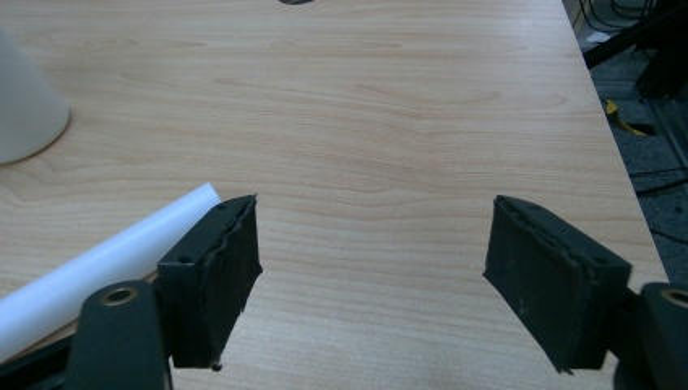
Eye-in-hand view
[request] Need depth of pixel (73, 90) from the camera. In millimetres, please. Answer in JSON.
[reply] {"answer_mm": 295}
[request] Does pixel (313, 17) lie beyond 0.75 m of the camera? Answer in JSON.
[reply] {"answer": false}
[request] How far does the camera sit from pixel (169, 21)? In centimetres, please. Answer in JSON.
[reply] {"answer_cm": 35.7}
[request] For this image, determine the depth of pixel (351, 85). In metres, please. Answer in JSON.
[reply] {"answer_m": 0.265}
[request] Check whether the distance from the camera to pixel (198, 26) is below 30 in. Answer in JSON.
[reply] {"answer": true}
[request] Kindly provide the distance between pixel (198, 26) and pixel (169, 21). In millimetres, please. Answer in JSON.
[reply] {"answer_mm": 39}
